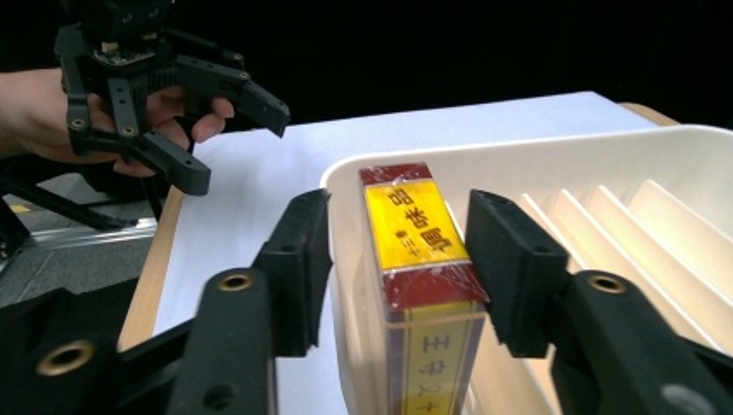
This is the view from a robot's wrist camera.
If I'm looking through this camera, how far away is the box near column 422, row 286?
Answer: 90 mm.
What's farther from the viewpoint: point column 40, row 242 or point column 713, row 258?
Answer: Point column 40, row 242.
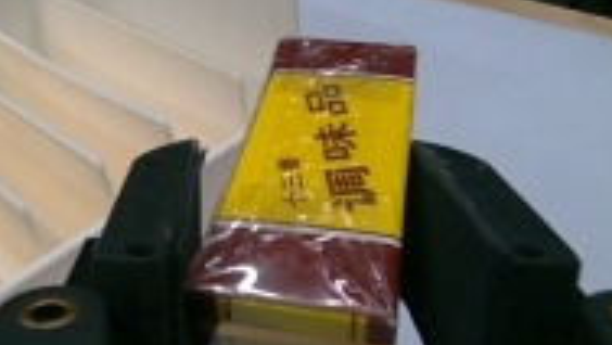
If I'm looking through this camera, how far away is the small box near column 304, row 275?
Answer: 80 mm.
What's farther from the viewpoint: point column 402, row 102 or point column 496, row 161?
Answer: Point column 496, row 161.
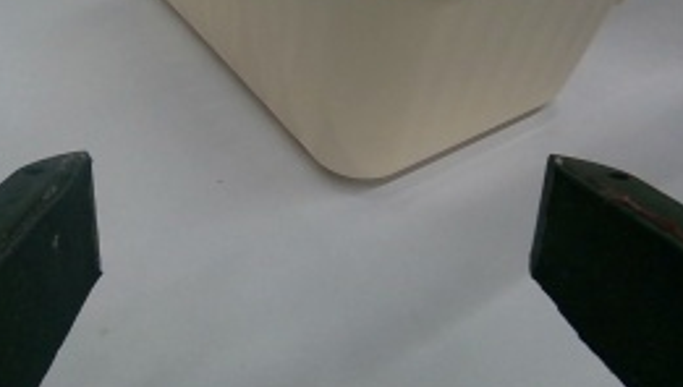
If I'm looking through this camera, how far away is the tray near column 385, row 61?
Answer: 241 mm.
What's farther from the viewpoint: point column 252, row 377 or point column 24, row 103?
Answer: Point column 24, row 103.
